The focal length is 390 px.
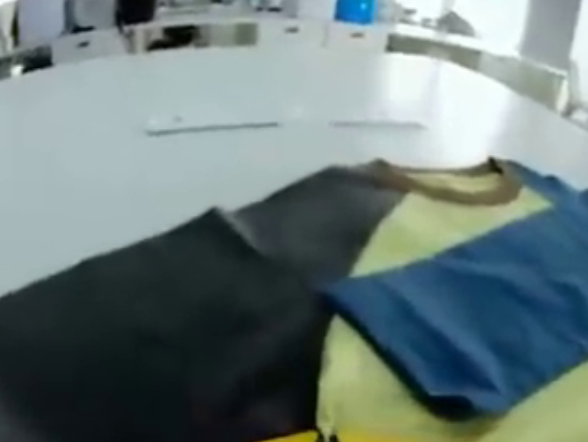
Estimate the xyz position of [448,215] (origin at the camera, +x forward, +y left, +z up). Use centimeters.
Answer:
(24.7, -10.2, 0.5)

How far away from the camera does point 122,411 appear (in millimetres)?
118

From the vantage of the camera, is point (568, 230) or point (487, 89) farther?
point (487, 89)

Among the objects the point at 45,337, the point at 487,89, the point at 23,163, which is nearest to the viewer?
the point at 45,337

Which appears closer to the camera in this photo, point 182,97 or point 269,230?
point 269,230

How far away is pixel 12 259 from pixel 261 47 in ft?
2.70

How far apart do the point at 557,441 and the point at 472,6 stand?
570.5cm

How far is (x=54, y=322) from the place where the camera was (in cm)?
15.1

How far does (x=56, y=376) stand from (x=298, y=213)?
16.0cm

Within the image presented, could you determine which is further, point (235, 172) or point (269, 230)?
point (235, 172)

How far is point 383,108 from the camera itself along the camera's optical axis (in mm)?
468

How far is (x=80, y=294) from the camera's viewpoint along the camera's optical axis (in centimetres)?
16.7

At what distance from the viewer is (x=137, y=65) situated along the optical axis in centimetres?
70.9

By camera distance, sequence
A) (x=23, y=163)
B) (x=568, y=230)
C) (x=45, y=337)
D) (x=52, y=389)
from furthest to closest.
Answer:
(x=23, y=163) > (x=568, y=230) > (x=45, y=337) > (x=52, y=389)

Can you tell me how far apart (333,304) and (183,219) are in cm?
11.1

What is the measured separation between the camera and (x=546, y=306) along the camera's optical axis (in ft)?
0.56

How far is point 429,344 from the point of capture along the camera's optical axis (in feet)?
0.48

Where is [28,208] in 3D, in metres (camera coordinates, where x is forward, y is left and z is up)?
(0.239, 0.193, 0.016)

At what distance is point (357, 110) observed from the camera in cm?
44.7

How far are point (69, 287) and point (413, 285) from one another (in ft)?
0.56

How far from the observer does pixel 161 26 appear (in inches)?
74.91

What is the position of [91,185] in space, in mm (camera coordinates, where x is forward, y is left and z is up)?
(267, 152, 30)

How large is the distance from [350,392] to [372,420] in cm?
1.3
